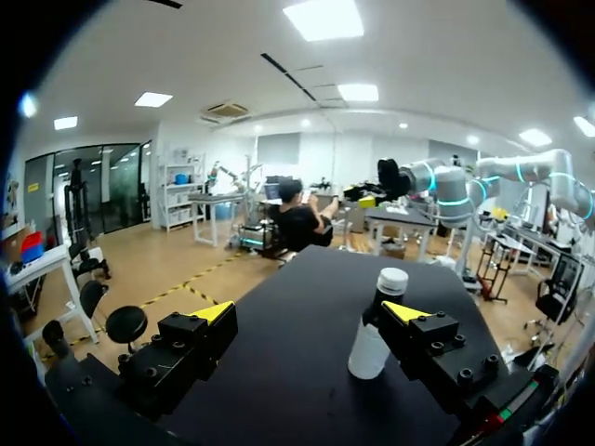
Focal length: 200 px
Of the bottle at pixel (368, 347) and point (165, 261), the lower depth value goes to the bottle at pixel (368, 347).
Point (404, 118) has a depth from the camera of 8.3 ft.
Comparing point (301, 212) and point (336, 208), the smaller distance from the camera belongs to point (301, 212).
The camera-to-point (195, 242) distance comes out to 9.9 ft.
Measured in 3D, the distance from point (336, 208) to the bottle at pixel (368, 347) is 7.1 ft.
